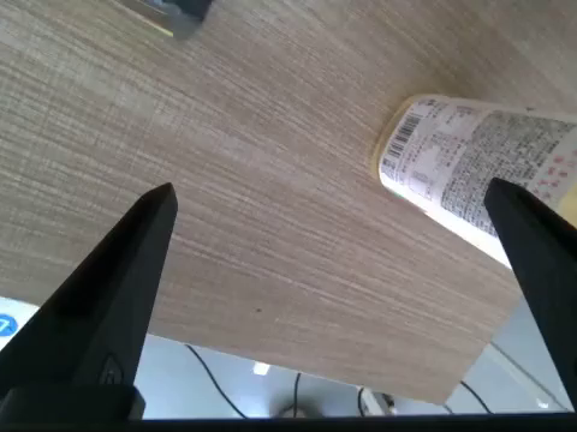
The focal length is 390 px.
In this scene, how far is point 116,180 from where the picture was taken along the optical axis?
0.664 feet

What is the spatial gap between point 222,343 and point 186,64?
17.5cm

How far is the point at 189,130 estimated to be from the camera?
20.3 centimetres

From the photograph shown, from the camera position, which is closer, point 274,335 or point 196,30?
point 196,30

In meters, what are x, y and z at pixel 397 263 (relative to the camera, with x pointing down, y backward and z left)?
(0.033, -0.277, -0.078)

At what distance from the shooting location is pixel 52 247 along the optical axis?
20.7cm

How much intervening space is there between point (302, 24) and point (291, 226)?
113mm

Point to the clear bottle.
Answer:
(491, 156)

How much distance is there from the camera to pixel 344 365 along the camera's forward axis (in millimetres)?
299

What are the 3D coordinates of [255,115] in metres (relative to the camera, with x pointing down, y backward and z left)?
(-0.054, -0.209, 0.017)

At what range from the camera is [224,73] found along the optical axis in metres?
0.197

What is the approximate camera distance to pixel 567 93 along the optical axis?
263mm

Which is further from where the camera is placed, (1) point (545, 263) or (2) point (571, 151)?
(2) point (571, 151)

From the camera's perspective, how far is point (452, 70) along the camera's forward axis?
232mm

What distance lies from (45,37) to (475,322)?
0.350 meters

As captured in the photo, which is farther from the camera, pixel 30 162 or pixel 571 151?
pixel 30 162

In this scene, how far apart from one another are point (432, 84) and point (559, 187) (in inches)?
5.01

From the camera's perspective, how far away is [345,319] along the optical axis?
284 millimetres
